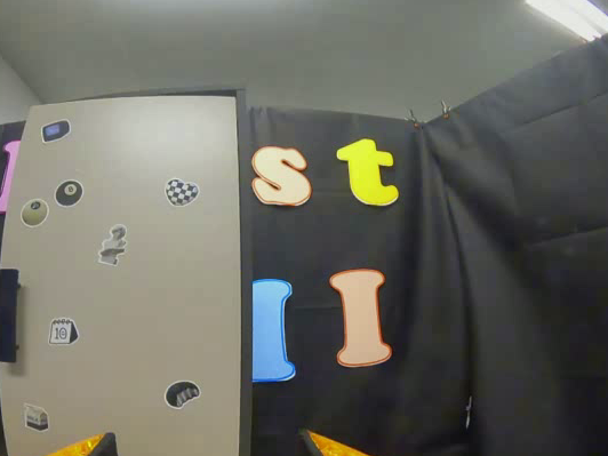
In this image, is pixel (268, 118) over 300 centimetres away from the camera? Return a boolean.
false
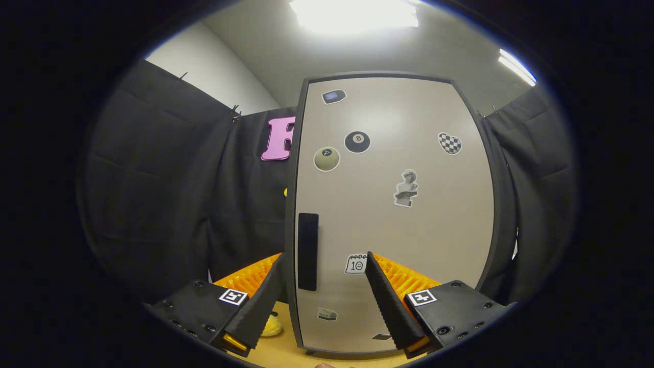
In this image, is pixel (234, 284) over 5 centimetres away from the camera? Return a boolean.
true
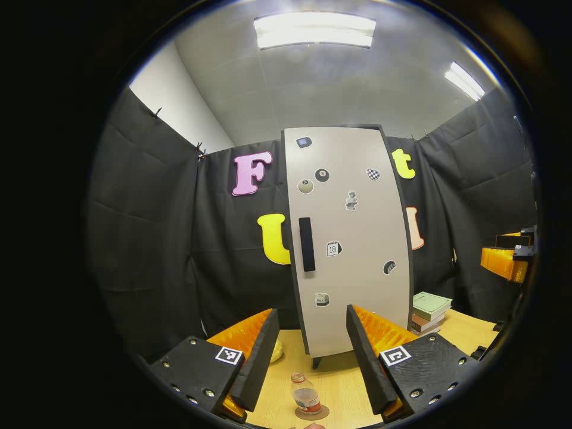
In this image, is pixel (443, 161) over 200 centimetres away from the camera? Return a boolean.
false
